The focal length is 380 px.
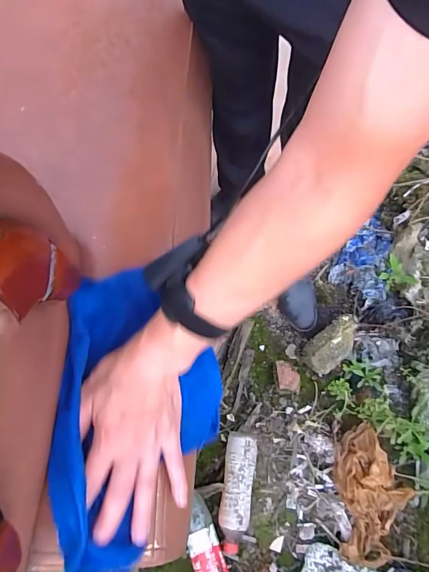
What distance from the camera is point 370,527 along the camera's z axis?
30.92 inches

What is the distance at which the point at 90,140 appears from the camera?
50.5 cm

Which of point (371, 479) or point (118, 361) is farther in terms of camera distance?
point (371, 479)

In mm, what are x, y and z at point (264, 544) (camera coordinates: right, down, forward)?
(107, 559, 827)

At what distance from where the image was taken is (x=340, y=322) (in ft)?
3.051

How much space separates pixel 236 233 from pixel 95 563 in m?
0.308

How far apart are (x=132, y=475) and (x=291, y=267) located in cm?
23.5

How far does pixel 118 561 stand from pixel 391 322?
2.778 ft

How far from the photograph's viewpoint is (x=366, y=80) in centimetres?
19.1

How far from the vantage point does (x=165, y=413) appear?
1.214 feet

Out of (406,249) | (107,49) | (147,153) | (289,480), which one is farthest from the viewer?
(406,249)

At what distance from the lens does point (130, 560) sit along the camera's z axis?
0.345 m

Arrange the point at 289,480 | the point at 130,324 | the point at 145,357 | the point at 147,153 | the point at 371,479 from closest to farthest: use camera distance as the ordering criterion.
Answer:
1. the point at 145,357
2. the point at 130,324
3. the point at 147,153
4. the point at 371,479
5. the point at 289,480

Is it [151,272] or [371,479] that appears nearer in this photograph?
[151,272]

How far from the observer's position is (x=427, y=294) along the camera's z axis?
3.049 feet

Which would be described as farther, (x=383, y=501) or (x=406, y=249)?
(x=406, y=249)

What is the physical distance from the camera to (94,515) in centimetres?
34.7

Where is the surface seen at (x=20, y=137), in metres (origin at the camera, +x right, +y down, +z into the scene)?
(-0.250, -0.192, 0.494)

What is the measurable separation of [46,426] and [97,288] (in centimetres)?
14.4

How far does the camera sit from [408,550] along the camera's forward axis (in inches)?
31.55

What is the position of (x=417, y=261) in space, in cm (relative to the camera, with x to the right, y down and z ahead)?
(51.7, -6.1, 97.4)

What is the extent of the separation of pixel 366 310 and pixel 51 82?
86.8 centimetres

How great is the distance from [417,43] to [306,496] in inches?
35.29
